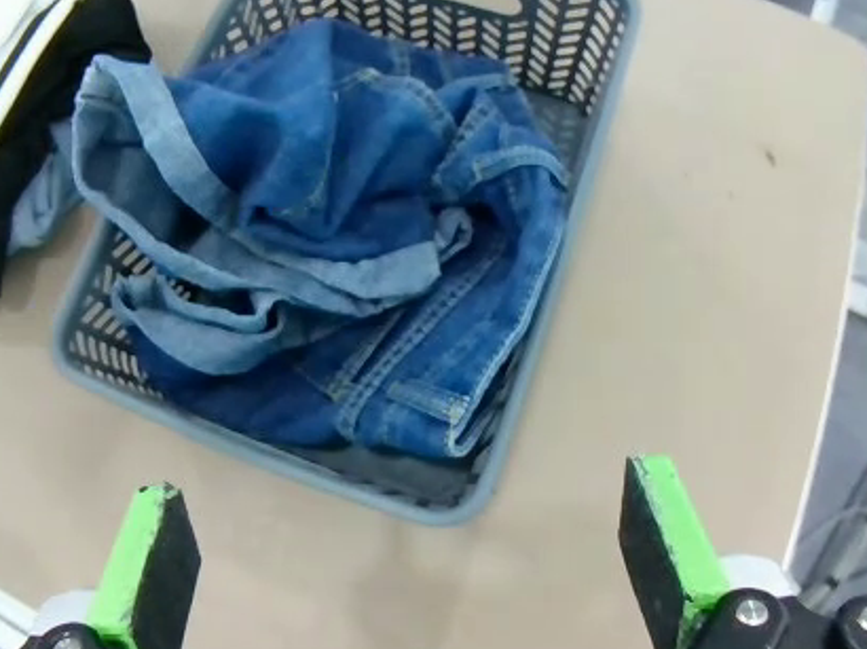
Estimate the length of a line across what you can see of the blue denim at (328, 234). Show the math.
Physical size: about 20.5 cm
Opposite edges: (107, 217), (554, 252)
Apparent size = sqrt((554 - 107)^2 + (252 - 217)^2) = 448 px
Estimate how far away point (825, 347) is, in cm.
45.6
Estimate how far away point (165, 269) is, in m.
0.352
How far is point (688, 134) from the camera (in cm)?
50.4
